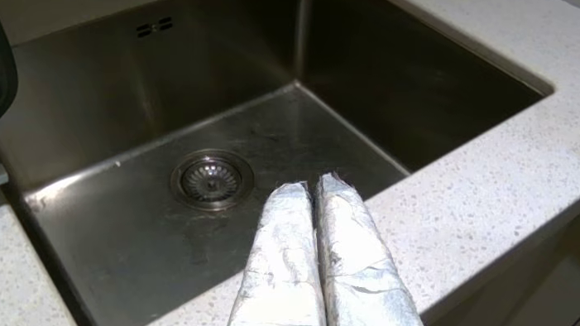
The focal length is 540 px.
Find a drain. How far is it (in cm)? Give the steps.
Location: (213, 179)
Endpoints: (170, 180), (252, 180)
Span in the image = 252 - 170 = 82 px
True span ≈ 11.3 cm
Depth = focal length * true span / span in the image = 540 * 11.3 / 82 = 74.4 cm
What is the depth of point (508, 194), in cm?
43.5
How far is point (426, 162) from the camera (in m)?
0.726
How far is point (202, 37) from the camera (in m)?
0.725
